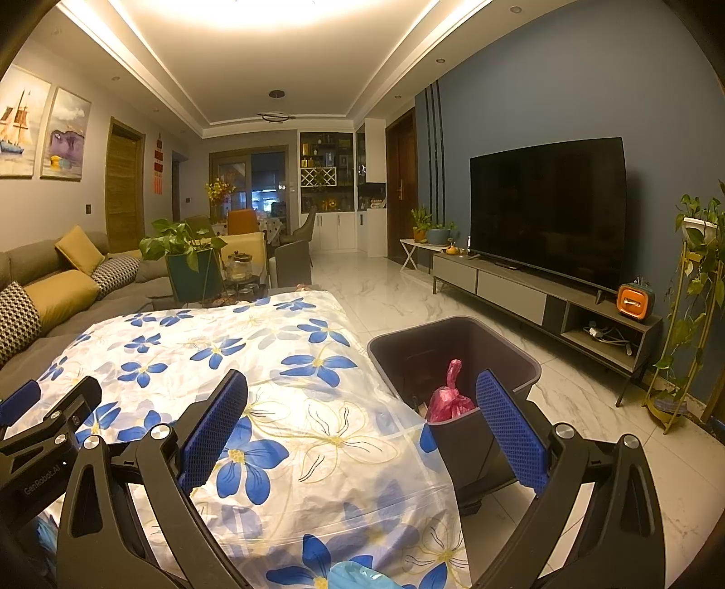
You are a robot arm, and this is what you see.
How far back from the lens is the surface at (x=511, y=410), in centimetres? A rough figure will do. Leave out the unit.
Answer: 8
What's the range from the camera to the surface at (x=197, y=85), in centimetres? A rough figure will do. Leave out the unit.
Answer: 236
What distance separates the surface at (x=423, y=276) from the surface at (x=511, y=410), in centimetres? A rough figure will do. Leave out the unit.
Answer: 325
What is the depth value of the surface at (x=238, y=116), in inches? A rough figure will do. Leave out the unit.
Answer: 149
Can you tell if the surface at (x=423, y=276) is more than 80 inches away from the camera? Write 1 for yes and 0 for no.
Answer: 1
